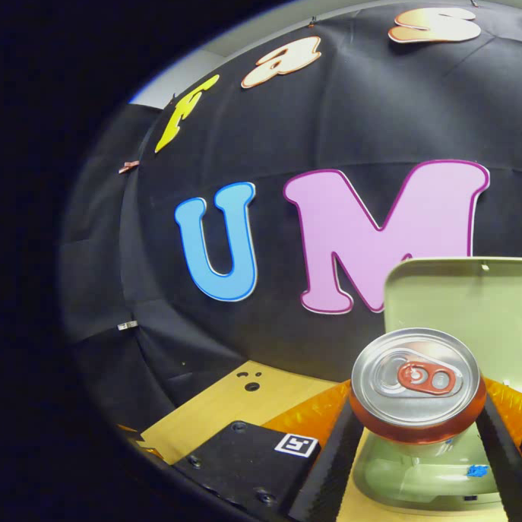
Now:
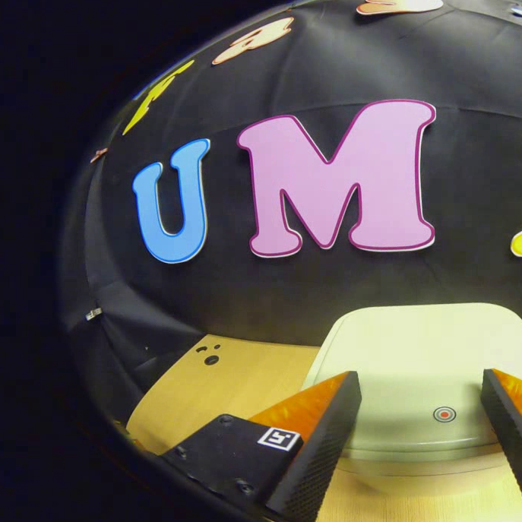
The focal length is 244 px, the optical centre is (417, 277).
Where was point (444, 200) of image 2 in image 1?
hidden
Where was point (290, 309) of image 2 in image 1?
[337, 355]
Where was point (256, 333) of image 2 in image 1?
[300, 369]
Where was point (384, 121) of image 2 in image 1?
[436, 186]
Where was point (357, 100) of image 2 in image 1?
[407, 158]
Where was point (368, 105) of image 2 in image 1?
[418, 165]
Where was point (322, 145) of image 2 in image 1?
[372, 208]
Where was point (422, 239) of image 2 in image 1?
hidden
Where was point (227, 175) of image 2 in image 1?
[274, 226]
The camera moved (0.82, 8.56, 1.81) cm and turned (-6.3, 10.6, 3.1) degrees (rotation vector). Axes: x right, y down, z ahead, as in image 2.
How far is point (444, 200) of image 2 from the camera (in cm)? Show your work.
In image 1: hidden, so can't triangulate
Depth ≈ 39.1 cm
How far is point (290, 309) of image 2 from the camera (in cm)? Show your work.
In image 1: (337, 355)
Lens distortion: too large to triangulate
Depth ≈ 50.1 cm
